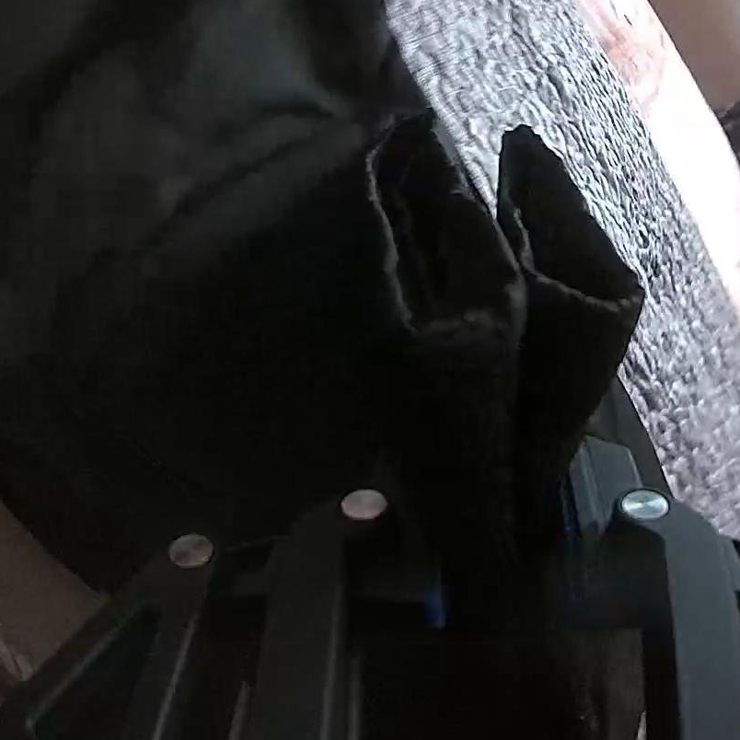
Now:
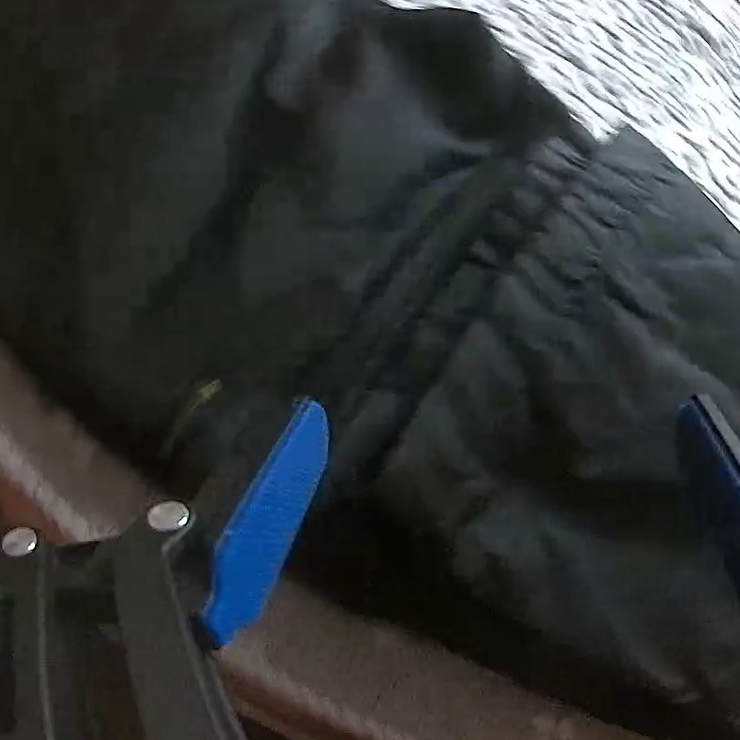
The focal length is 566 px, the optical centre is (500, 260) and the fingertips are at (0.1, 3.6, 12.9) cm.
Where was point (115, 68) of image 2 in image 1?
out of view
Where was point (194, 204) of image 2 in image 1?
[41, 42]
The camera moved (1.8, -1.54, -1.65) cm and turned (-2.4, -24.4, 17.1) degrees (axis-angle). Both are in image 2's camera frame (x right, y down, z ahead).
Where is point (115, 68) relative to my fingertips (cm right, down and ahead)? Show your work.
In image 1: out of view, so can't triangulate
Estimated depth ≈ 18.3 cm
Right of the camera ≈ -15.8 cm
Down from the camera ≈ -7.9 cm
Offset = (right, down, depth) − fingertips = (-15.8, -7.9, 18.3) − (0.1, 3.6, 12.9) = (-15.9, -11.5, 5.4) cm
If I closed now, would that point be between the fingertips? no
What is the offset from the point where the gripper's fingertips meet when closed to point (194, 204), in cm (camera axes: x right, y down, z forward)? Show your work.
In image 1: (41, 42)
Lens distortion: too large to triangulate
Estimated depth ≈ 17.8 cm
Right of the camera ≈ -10.8 cm
Down from the camera ≈ -2.0 cm
Offset = (right, down, depth) − fingertips = (-10.8, -2.0, 17.8) − (0.1, 3.6, 12.9) = (-10.9, -5.6, 4.9) cm
If I closed now, would that point be between the fingertips? no
